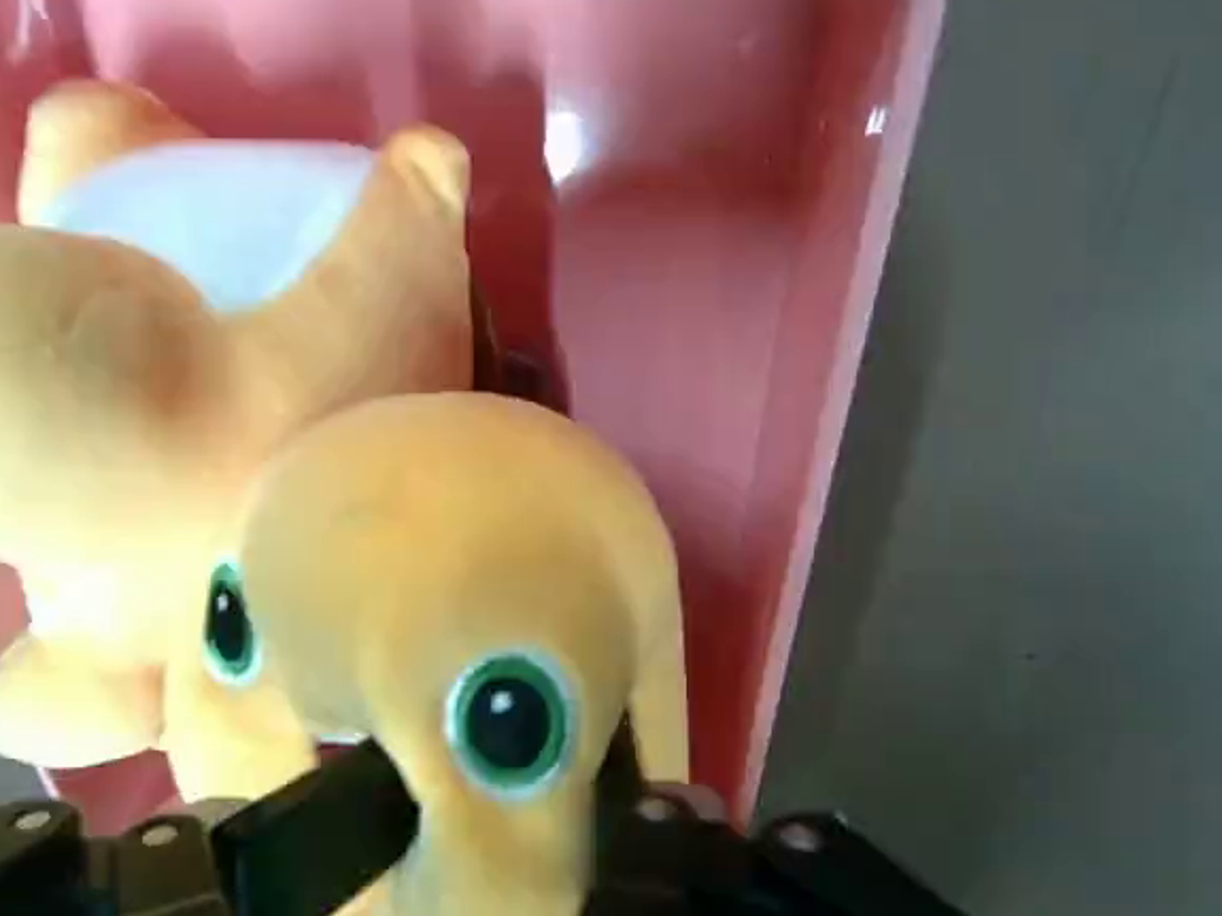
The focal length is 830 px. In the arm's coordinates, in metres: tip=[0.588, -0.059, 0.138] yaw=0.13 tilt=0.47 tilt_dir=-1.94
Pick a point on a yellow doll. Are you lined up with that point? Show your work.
Yellow doll: pixel (438, 655)
Spot straight below the gripper: (502, 740)
Gap right in the picture: about -0.002 m
Gap up in the picture: about 0.041 m
Picture right, in the arm's axes = (cos(yaw), sin(yaw)) = (cos(0.13), sin(0.13)) = (0.992, 0.130)
Picture up, in the arm's axes = (-sin(yaw), cos(yaw)) = (-0.130, 0.992)
Move = gap right * picture right + gap up * picture up = -0.002 * (0.992, 0.130) + 0.041 * (-0.130, 0.992) = (-0.007, 0.040) m
Target = tip + move = (0.588, -0.059) + (-0.007, 0.040) = (0.581, -0.019) m
Distance to move = sqrt((-0.007)^2 + 0.040^2) = 0.041 m
Lined up (within 0.02 m)? 0.041 >= 0.02, so no
